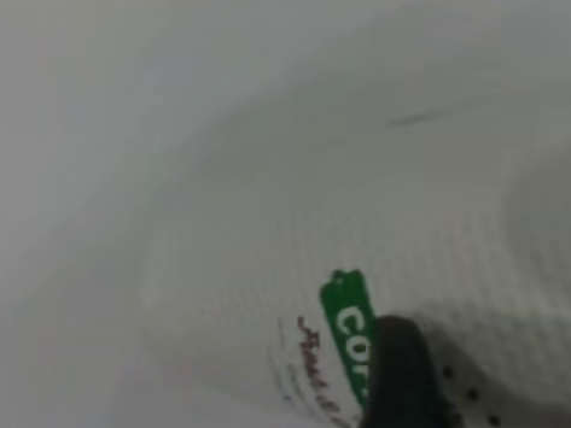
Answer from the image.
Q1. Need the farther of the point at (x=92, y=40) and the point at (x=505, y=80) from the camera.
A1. The point at (x=92, y=40).

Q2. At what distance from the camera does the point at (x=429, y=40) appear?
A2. 20.9 cm.

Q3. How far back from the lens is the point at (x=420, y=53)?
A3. 20.9 cm.

